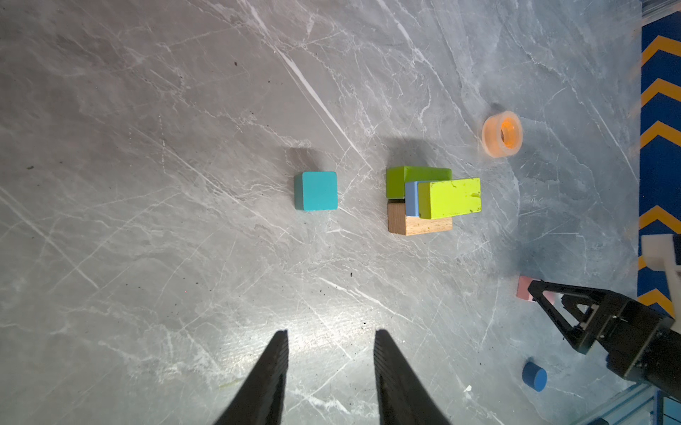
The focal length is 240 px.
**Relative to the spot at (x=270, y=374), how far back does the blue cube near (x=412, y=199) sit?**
Estimated 5.7 in.

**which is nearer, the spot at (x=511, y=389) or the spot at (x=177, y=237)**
It's the spot at (x=177, y=237).

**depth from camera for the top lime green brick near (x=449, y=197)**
Somewhere near 8.1 in.

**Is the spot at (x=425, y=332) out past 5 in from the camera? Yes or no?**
yes

